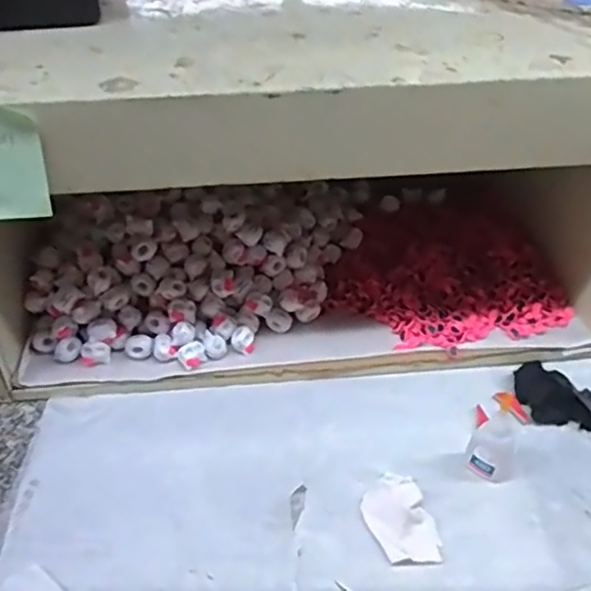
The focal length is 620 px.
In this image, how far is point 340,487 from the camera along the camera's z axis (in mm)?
500

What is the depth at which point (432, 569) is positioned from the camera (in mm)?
445

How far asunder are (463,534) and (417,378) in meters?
0.155

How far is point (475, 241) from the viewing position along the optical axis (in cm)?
71.7

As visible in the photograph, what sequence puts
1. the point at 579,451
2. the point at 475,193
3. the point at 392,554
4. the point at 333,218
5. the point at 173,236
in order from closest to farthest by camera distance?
the point at 392,554 → the point at 579,451 → the point at 173,236 → the point at 333,218 → the point at 475,193

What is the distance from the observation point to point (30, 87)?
414mm

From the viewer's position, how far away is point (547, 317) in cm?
62.1

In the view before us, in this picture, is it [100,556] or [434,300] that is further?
[434,300]

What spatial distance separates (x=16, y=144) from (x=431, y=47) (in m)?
0.306

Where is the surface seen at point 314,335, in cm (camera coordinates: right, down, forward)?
(2.0, 4.0, 63.0)

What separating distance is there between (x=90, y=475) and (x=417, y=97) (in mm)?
386

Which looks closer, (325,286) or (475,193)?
(325,286)

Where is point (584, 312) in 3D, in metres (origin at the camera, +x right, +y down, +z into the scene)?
(0.281, 0.016, 0.605)

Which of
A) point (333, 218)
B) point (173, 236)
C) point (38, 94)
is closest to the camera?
point (38, 94)

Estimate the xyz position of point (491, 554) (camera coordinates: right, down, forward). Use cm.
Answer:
(14.3, 18.9, 45.5)

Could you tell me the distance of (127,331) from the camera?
23.49 inches

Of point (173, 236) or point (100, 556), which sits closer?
point (100, 556)

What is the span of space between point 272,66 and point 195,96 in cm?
7.1

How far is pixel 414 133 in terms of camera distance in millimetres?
444

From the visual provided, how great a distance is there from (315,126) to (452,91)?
96mm

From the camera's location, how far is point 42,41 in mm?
483

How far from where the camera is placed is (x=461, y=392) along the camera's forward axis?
1.890ft

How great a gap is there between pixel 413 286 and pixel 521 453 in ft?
0.667
